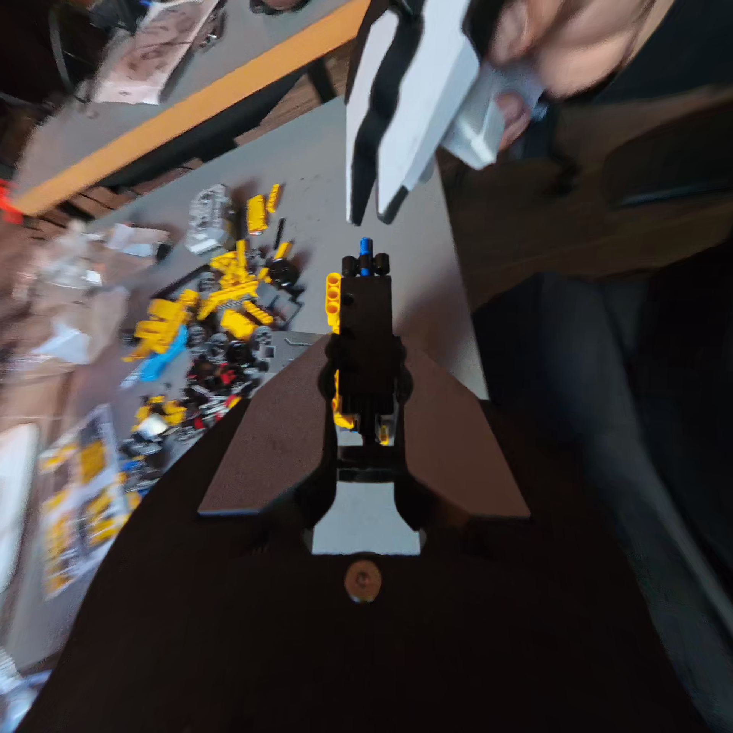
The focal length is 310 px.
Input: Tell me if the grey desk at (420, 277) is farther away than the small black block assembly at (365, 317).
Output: Yes.
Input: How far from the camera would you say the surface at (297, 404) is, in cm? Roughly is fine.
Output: 9 cm.
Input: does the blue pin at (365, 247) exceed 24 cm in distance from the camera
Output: No.
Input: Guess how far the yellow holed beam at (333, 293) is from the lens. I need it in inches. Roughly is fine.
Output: 6 in.
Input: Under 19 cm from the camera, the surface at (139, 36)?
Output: No.
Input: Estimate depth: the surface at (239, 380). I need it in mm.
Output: 340 mm.
